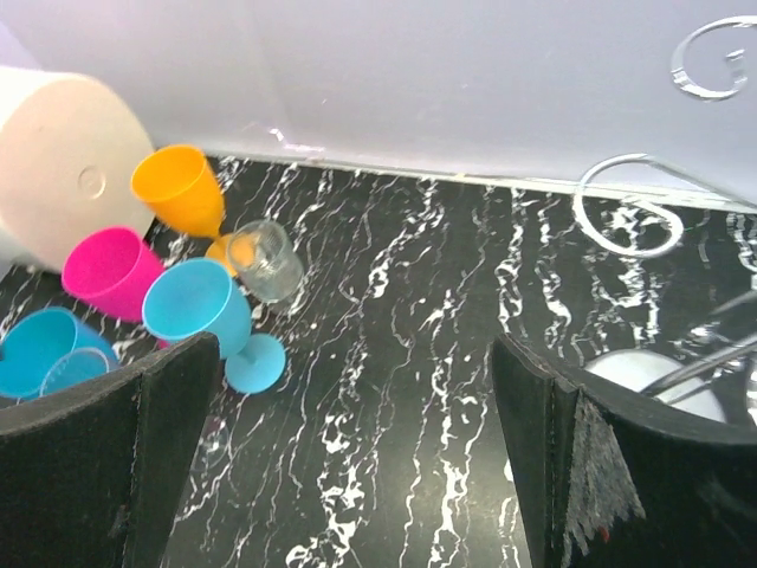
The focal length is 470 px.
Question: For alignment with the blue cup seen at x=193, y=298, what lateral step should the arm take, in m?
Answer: left 0.176 metres

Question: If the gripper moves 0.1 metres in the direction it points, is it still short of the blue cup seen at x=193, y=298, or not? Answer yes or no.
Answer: yes

